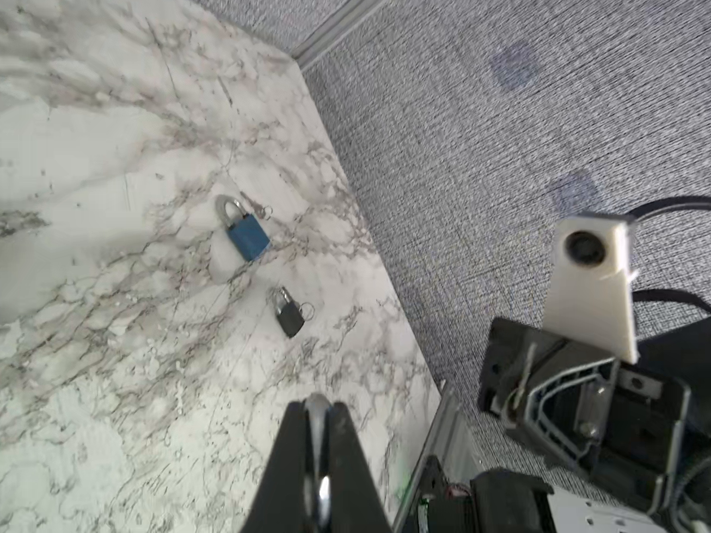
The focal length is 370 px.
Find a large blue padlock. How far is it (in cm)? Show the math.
Location: (245, 232)
Endpoints: (222, 196), (260, 254)
Span in pixels = √((260 − 222)² + (254 − 196)²) = 69 px
Physical span ≈ 7.6 cm
Depth = focal length × physical span ÷ span in pixels = 370 × 7.6 ÷ 69 = 40.8 cm
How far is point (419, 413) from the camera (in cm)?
57.9
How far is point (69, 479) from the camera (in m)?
0.212
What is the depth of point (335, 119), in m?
0.821
